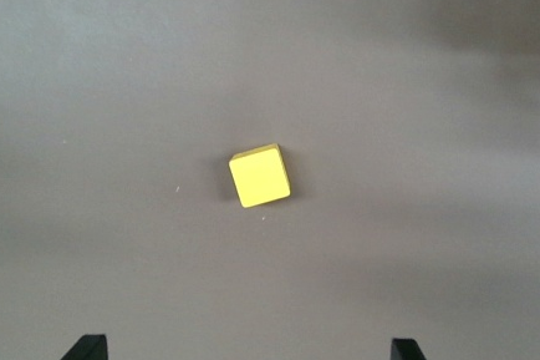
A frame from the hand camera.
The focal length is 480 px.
Any idea how wide the yellow block is? A rough figure will do. Tell me briefly.
=> Roughly 50 mm.
What is the distance between the camera and the yellow block? A rough figure will do. Tell me briefly.
=> Maybe 474 mm.
